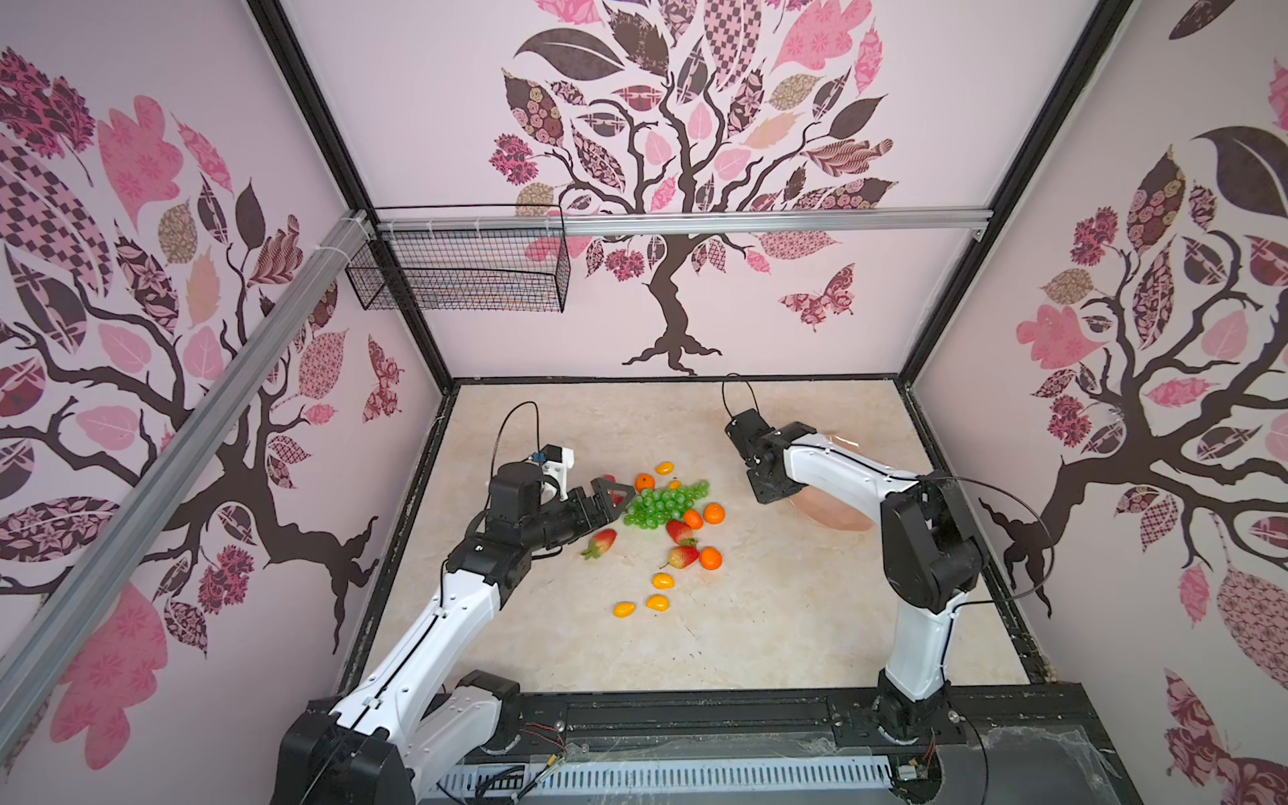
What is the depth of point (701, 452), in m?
1.088
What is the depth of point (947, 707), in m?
0.770
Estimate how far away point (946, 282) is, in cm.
107.8
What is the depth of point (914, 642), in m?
0.593
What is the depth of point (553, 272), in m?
0.826
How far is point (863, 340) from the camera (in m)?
1.219
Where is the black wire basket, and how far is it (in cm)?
(437, 256), 95.6 cm
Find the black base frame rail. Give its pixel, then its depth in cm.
(1013, 738), 74.5 cm
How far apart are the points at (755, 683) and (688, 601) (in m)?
0.170
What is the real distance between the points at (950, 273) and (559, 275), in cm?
84.5
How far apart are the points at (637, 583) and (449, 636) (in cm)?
45.9
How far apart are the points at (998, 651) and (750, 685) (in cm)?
43.4
